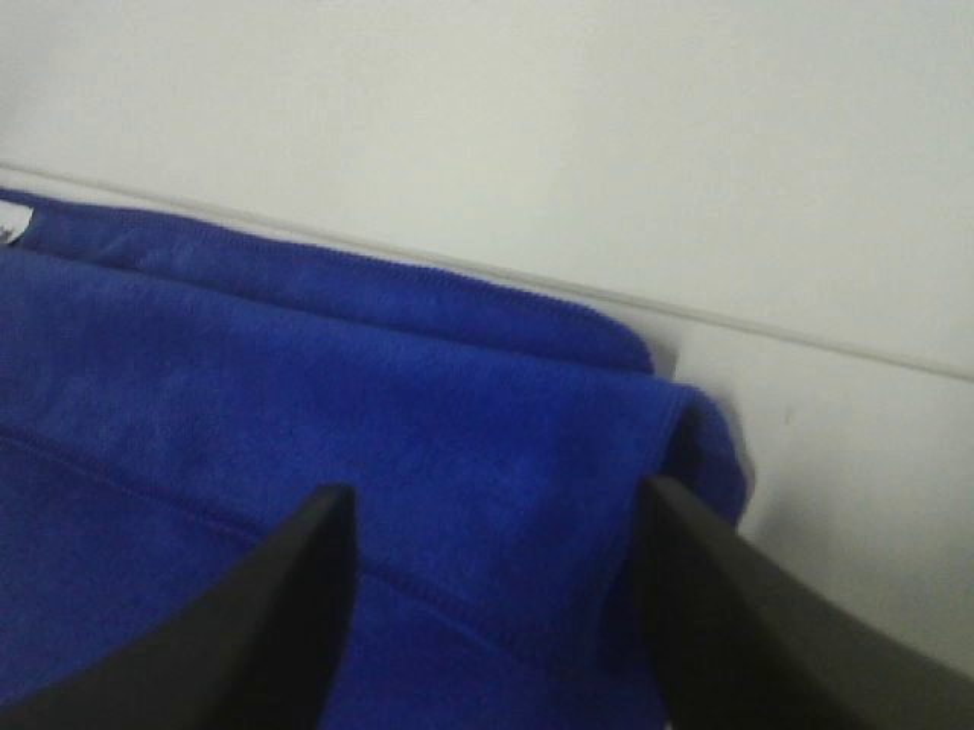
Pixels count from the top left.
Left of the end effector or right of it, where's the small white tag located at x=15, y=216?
left
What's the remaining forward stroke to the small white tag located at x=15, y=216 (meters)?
0.202
